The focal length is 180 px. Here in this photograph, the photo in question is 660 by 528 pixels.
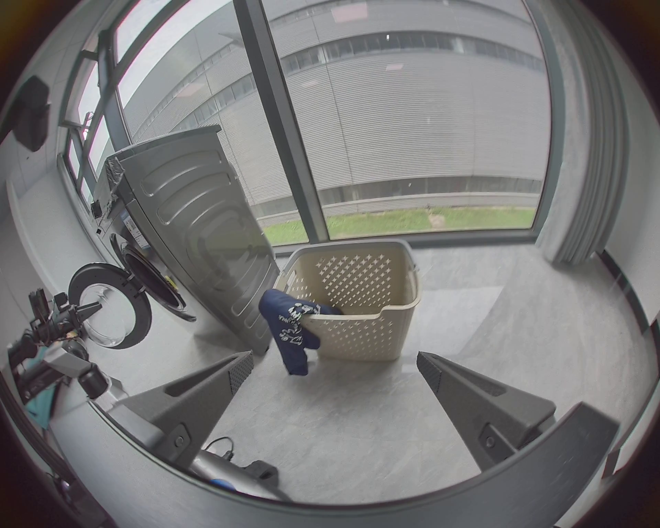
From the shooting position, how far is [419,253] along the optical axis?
38.12 inches

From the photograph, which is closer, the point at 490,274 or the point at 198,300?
the point at 198,300

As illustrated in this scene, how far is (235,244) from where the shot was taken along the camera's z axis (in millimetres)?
577

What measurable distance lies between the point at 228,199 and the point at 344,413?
81.0 cm

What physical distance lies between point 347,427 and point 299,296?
467 mm

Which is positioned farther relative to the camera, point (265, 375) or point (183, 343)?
point (183, 343)

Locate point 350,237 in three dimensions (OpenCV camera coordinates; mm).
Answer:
(124, -167, 1131)

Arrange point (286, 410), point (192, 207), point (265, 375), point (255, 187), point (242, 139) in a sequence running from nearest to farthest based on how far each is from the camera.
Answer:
point (192, 207) → point (286, 410) → point (265, 375) → point (242, 139) → point (255, 187)

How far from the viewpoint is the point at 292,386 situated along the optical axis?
0.572m

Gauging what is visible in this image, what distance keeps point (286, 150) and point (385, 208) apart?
601 millimetres

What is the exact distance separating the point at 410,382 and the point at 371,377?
0.134 metres

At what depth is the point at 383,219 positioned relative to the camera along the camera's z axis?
1.006 metres

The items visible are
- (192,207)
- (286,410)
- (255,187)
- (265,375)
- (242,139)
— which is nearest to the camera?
(192,207)

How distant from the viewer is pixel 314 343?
50.5 centimetres

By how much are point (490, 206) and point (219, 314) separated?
140.8 cm

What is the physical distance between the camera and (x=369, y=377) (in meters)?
0.545

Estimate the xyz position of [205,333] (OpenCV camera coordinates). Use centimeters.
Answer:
(-58.8, 32.9, 69.5)

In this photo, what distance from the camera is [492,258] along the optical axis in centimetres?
78.4

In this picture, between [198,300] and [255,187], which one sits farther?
[255,187]

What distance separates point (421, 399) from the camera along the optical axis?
0.442 m

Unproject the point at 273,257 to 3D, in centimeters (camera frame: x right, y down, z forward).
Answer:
(-26.2, -2.5, 78.9)

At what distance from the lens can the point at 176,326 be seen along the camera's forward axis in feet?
3.086

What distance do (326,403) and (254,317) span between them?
1.356 feet
